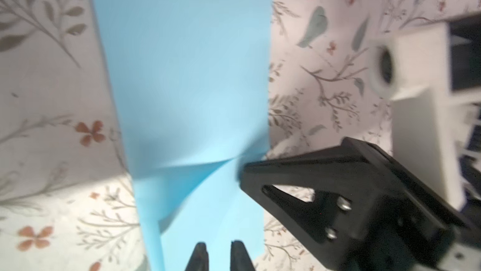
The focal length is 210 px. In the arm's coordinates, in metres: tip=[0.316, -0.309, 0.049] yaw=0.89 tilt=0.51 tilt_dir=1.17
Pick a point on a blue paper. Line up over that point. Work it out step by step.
Blue paper: pixel (183, 26)
Spot straight below the gripper: (181, 193)
Gap right in the image ≈ 0.007 m
Gap up in the image ≈ 0.092 m
Image right, in the arm's axes = (cos(yaw), sin(yaw)) = (cos(0.89), sin(0.89)) = (0.629, 0.777)
Image up, in the arm's axes = (-sin(yaw), cos(yaw)) = (-0.777, 0.629)
Move = gap right × image right + gap up × image up = 0.007 × (0.629, 0.777) + 0.092 × (-0.777, 0.629) = (-0.067, 0.063) m
Target = tip + move = (0.316, -0.309) + (-0.067, 0.063) = (0.249, -0.246) m
Length of the move = √((-0.067)² + 0.063²) = 0.092 m
Lined up before moving (within 0.02 m)? 0.092 ≥ 0.02, so no
